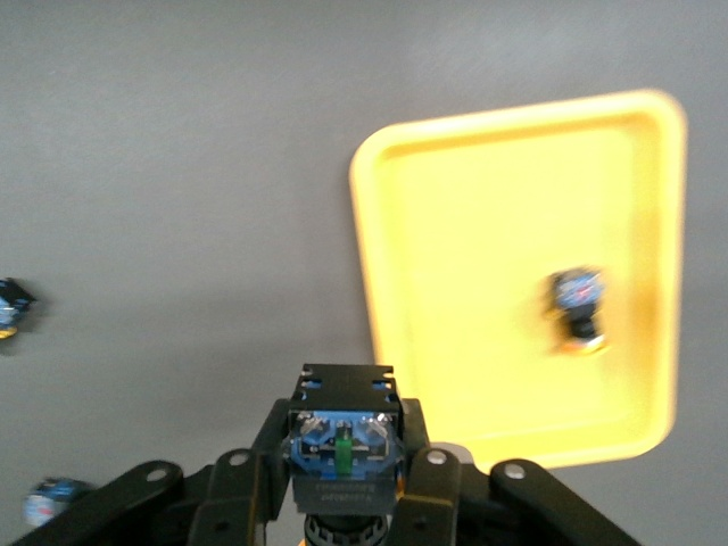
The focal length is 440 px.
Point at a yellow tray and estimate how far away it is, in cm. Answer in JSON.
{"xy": [476, 205], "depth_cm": 38.8}
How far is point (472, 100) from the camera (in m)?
0.37
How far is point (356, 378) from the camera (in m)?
0.15
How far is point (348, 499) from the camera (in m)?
0.14
